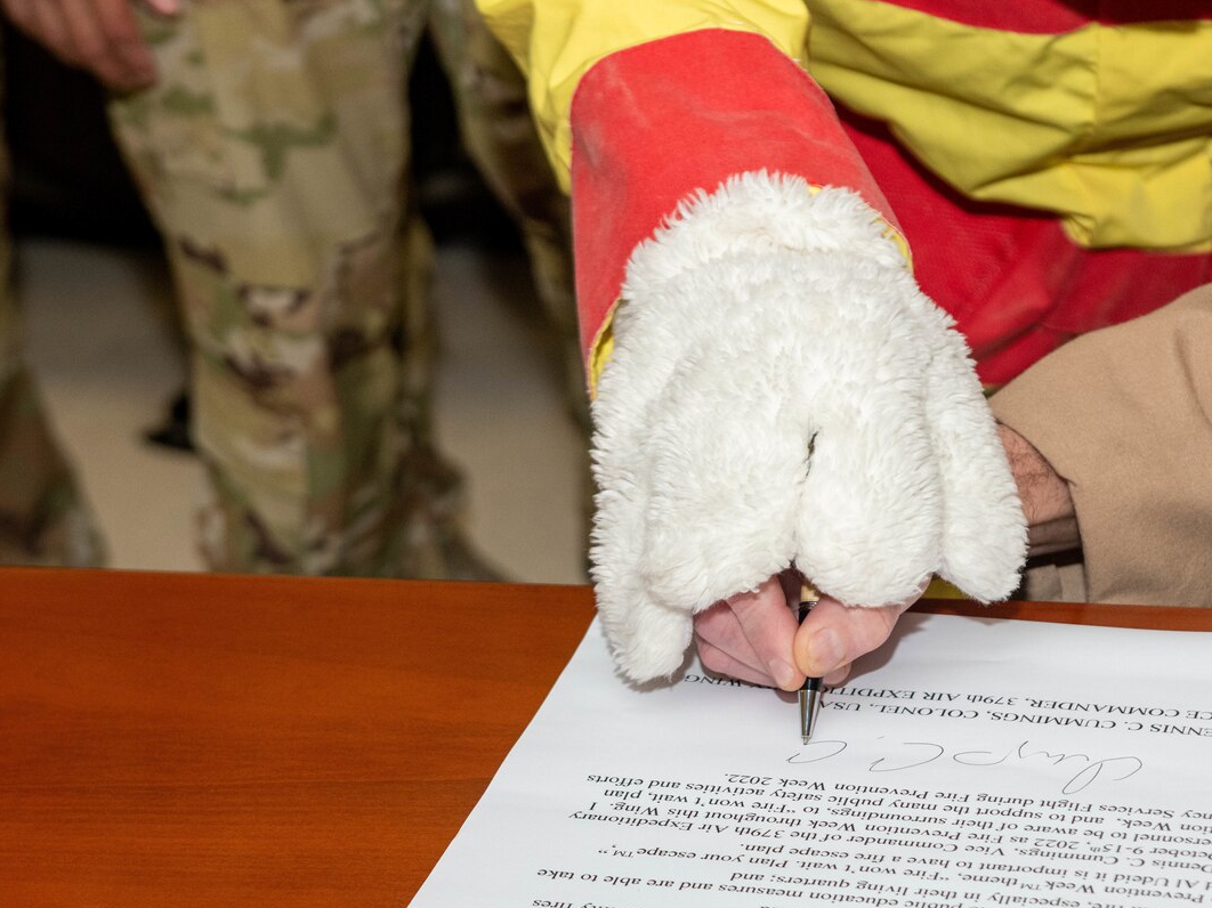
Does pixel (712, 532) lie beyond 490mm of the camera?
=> yes
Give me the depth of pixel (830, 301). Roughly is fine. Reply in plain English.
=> Close to 1037mm.
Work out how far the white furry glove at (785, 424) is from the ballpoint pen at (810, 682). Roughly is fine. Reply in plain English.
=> I'd say 118mm.
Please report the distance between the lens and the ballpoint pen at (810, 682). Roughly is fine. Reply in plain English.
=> That's 1079mm.
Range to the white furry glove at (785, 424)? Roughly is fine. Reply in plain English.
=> 1018mm.
